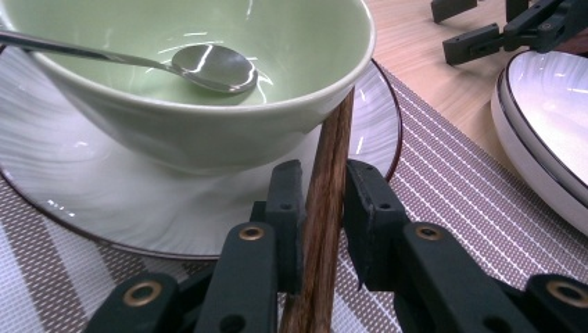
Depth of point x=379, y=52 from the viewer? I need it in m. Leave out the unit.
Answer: 0.252
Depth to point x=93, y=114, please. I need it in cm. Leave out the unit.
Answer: 8.5
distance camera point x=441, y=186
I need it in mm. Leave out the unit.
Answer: 178
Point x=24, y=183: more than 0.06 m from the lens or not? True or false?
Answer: True
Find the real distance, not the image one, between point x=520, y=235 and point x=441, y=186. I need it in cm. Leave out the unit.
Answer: 5.0
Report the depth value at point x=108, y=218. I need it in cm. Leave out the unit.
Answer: 10.7
